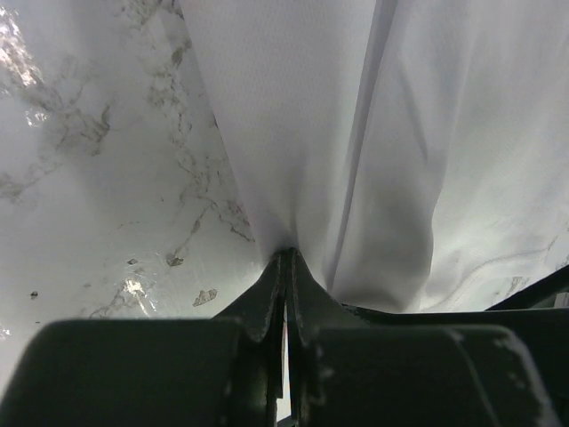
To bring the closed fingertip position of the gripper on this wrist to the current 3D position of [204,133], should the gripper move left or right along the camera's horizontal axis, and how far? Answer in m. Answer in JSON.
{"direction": "left", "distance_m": 0.025}

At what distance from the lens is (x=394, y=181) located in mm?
155

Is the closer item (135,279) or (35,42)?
(35,42)

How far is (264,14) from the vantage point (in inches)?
3.79

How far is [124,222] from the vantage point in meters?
0.113

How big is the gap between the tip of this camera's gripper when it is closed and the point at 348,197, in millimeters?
37

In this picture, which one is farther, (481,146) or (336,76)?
(481,146)

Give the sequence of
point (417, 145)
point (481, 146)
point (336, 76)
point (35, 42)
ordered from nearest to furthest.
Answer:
point (35, 42) → point (336, 76) → point (417, 145) → point (481, 146)

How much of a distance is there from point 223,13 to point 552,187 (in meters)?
0.234

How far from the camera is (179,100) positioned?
100mm

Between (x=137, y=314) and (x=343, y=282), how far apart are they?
0.097 m

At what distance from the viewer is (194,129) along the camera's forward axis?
0.107 metres

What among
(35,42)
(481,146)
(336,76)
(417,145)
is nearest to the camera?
(35,42)

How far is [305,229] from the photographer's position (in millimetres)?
144

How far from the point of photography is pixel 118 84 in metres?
0.092

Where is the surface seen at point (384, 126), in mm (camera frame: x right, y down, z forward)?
(38, -35, 139)

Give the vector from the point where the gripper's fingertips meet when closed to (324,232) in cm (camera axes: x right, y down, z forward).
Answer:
(1.6, -1.1, 0.1)

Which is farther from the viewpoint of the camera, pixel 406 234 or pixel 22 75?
pixel 406 234

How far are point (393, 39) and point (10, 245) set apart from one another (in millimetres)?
139

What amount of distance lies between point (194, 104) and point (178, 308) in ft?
0.271

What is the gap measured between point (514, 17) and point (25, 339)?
22.0cm

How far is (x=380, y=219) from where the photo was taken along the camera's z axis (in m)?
0.165

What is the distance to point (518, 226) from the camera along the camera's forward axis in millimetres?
231

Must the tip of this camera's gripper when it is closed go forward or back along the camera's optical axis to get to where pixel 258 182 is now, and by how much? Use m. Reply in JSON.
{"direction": "back", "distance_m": 0.025}

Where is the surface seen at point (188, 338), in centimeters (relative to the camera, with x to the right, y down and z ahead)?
(-1.0, 1.2, 3.4)

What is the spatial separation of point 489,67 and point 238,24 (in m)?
0.113

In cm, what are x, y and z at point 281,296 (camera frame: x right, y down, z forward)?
(-0.2, 2.3, 9.8)
